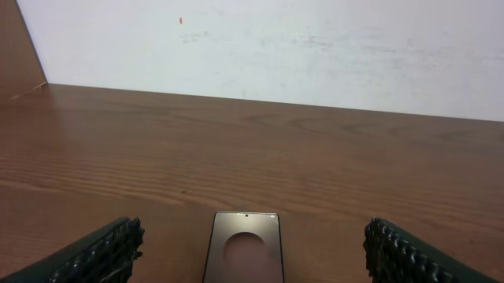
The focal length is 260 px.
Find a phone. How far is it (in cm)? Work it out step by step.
Position in the image: (244, 258)
Opposite edges: (209, 247), (281, 247)
Size in pixels = 281 - 209 = 72 px
True size: about 7.7 cm
Distance from the camera = focal length * true size / size in pixels = 260 * 7.7 / 72 = 27.8 cm
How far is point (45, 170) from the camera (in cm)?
35.8
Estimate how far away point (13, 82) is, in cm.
55.7
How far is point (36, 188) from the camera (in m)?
0.329
